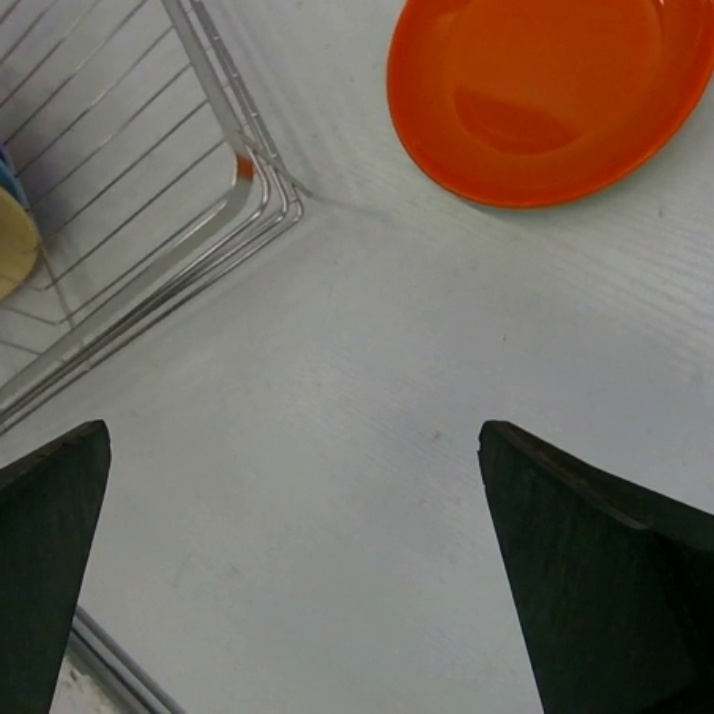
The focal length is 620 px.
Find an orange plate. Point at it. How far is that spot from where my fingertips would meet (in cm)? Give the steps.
Where the fingertips would meet: at (290, 437), depth ≈ 14.9 cm
Orange plate: at (560, 76), depth ≈ 30.0 cm
Ahead = object depth − fingertip depth = 30.0 − 14.9 = 15.1 cm
Right of the fingertips ≈ 12.9 cm
Down from the fingertips ≈ -15.2 cm
Straight-line distance = √(ahead² + right² + down²) = √(15.1² + 12.9² + (-15.2)²) = 25.0 cm
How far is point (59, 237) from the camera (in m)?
0.471
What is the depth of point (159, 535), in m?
0.434
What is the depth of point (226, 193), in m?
0.399
